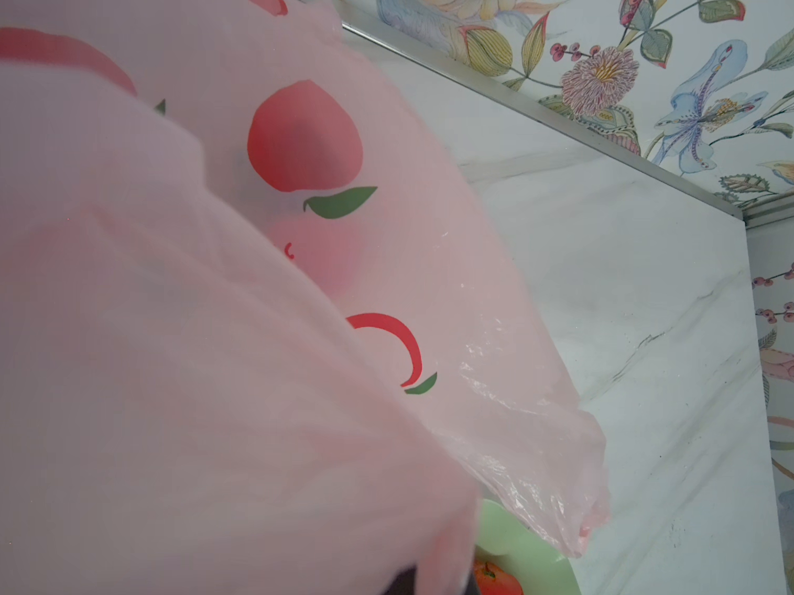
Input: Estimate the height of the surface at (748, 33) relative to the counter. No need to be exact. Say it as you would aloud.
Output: one hundred forty millimetres
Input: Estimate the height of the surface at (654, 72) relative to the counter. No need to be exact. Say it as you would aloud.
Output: sixty-seven millimetres
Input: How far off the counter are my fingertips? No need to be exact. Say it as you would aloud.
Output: one hundred eighty-three millimetres
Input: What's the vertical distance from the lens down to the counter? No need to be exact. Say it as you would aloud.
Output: two hundred seventy-four millimetres
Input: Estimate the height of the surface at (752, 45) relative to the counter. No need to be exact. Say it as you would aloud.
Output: one hundred thirty-six millimetres
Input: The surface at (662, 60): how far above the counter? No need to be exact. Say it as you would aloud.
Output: eighty millimetres
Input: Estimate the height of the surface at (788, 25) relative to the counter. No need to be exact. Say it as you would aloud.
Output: one hundred sixty-two millimetres
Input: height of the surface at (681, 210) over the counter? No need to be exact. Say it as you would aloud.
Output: zero millimetres
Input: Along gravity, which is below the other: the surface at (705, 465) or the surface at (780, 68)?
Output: the surface at (705, 465)
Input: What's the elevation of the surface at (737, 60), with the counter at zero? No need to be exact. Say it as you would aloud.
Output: one hundred nineteen millimetres
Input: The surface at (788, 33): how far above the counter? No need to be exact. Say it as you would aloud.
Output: one hundred fifty-nine millimetres
